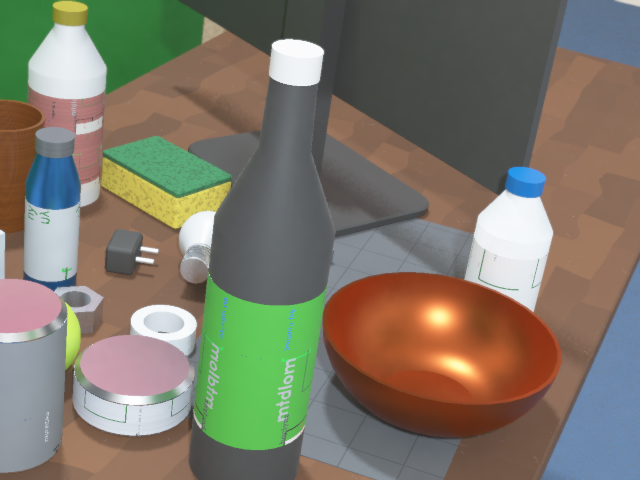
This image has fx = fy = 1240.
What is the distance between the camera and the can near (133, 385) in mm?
860

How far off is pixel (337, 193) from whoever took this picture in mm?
1233

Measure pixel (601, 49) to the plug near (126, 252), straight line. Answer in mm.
3882

